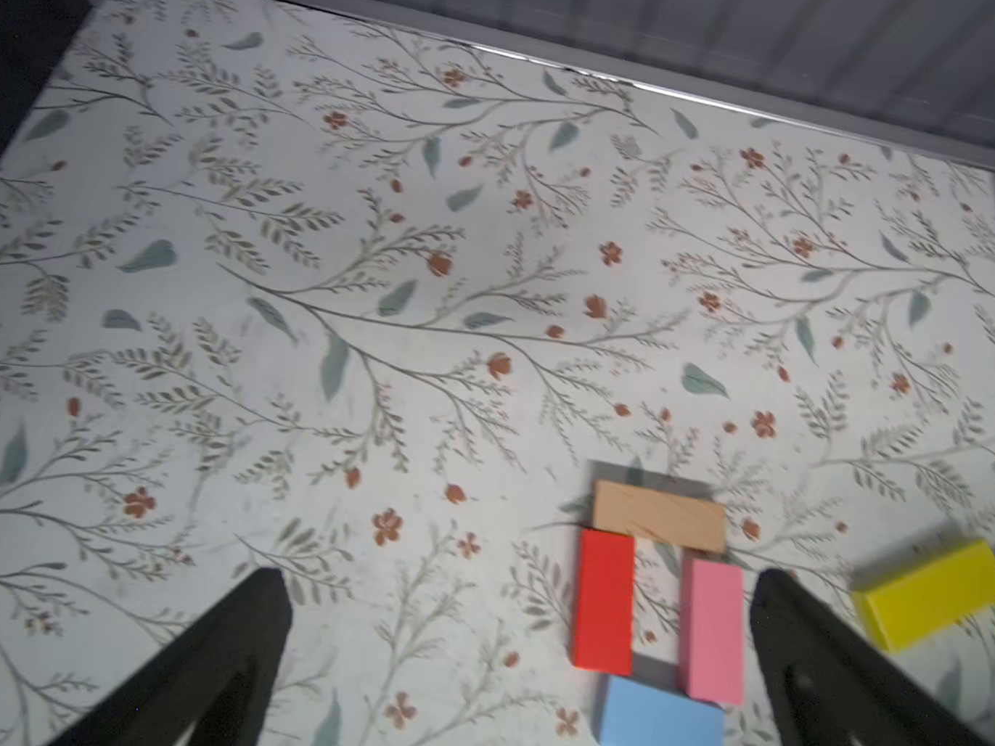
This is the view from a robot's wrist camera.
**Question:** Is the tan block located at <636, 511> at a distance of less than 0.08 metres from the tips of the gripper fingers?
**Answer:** Nope.

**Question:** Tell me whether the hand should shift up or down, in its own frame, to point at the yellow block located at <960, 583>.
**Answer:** Down.

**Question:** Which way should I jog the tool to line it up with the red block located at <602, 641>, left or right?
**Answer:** Right.

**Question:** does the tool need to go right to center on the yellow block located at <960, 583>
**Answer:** Yep.

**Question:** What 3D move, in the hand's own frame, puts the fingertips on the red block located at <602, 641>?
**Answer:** Right 0.043 metres, then down 0.161 metres, then forward 0.088 metres.

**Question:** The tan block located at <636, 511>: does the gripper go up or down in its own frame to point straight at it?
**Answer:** Down.

